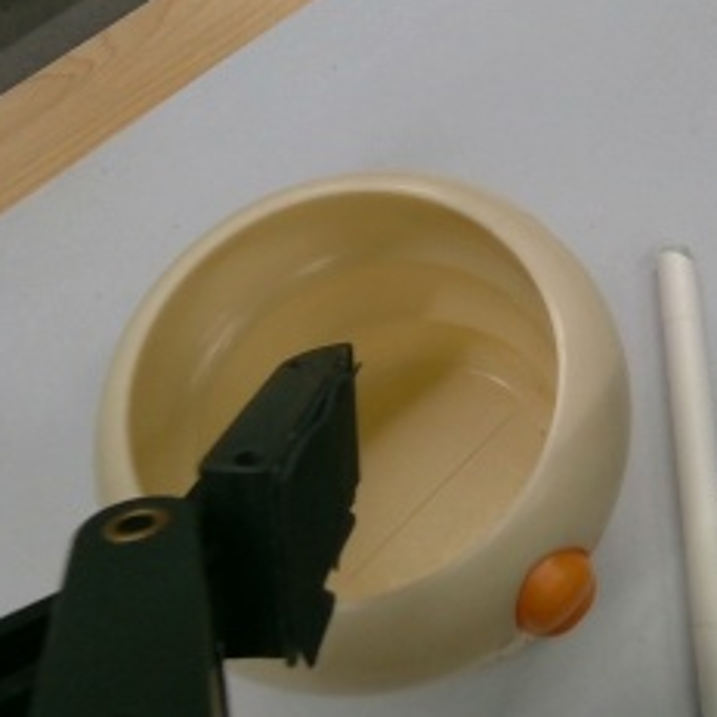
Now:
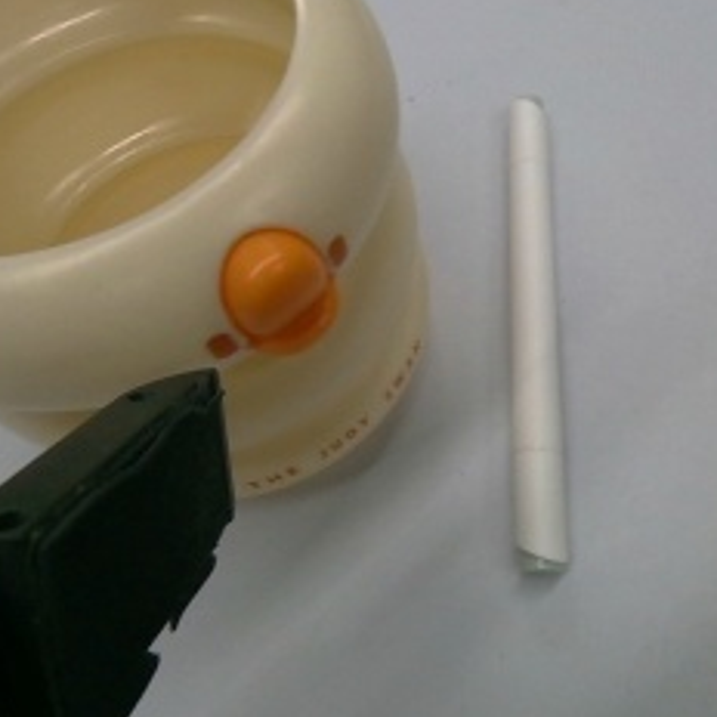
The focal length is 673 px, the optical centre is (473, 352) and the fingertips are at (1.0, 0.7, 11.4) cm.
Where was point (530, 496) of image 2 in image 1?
[714, 672]
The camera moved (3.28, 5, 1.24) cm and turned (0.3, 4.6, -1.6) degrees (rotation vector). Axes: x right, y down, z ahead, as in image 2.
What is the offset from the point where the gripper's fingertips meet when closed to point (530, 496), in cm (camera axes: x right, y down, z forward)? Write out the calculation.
Same point in image 1: (714, 672)
Lens distortion: small
With the camera's turn undone = (714, 672) rotated by (-0.3, -4.6, 1.6) degrees = (646, 674)
Shift in y = 674 - 496 = 178 px
Pixels from centre = 674 - 352 = 322 px
Depth = (focal length * move down - pixels from centre * move ahead) / shift = (673 * 5 - 322 * 1.24) / 178 = (3365 - 399.28) / 178 = 2965.72 / 178 = 16.7 cm
Right of the camera = (x - centre x) * depth / focal length = (530 - 473) * 16.7 / 673 = 1.4 cm
Down from the camera = (y - centre y) * depth / focal length = (496 - 352) * 16.7 / 673 = 3.6 cm
Offset = (right, down, depth) - fingertips = (1.4, 3.6, 16.7) - (1.0, 0.7, 11.4) = (0.4, 2.9, 5.3) cm
Is that point where the fingertips would close? no
